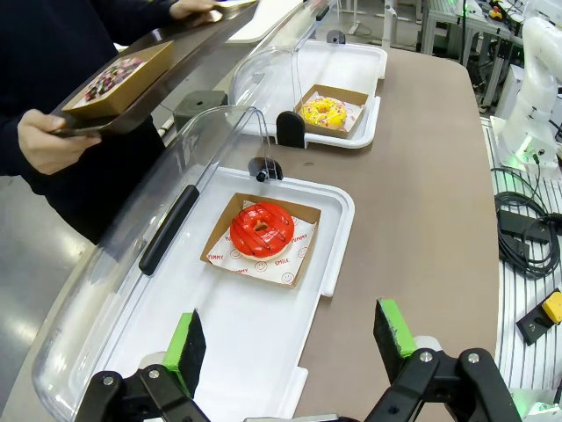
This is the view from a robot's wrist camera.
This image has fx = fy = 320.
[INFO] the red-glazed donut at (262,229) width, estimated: 9 centimeters.
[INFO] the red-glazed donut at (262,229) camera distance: 46 centimeters.
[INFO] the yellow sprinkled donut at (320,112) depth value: 62 centimeters.
